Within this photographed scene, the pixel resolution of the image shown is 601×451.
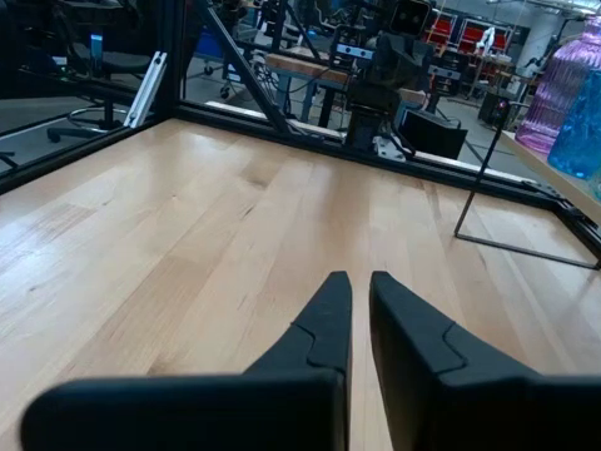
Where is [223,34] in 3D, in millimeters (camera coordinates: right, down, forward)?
(-131, -327, 696)

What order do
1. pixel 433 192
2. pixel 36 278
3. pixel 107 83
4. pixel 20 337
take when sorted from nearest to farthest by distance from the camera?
1. pixel 20 337
2. pixel 36 278
3. pixel 433 192
4. pixel 107 83

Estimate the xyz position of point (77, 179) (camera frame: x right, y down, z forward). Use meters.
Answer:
(-0.258, -0.053, 0.474)

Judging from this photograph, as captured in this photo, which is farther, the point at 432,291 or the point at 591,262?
the point at 591,262

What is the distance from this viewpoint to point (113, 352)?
0.27 meters

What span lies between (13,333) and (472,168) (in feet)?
2.47

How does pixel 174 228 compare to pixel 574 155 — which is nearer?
pixel 574 155

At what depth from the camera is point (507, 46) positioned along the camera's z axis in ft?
8.37

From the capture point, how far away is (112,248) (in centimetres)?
37.0

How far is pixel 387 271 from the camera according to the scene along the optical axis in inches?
16.77

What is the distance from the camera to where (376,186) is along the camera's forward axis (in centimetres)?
64.9

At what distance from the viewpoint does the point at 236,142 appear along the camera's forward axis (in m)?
0.70

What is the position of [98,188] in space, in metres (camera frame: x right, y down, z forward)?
(-0.229, -0.042, 0.466)

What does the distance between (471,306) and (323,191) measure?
0.876 feet

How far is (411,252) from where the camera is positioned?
0.47 metres

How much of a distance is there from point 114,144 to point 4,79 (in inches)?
18.89

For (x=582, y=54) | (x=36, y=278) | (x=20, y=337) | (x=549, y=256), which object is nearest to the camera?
(x=20, y=337)

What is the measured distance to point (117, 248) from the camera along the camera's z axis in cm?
37.1

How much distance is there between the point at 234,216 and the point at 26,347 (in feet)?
0.81

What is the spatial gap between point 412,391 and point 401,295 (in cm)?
2.3

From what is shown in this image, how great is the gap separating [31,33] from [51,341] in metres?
0.80

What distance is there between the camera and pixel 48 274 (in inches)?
12.78

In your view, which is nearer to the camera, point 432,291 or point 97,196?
point 432,291
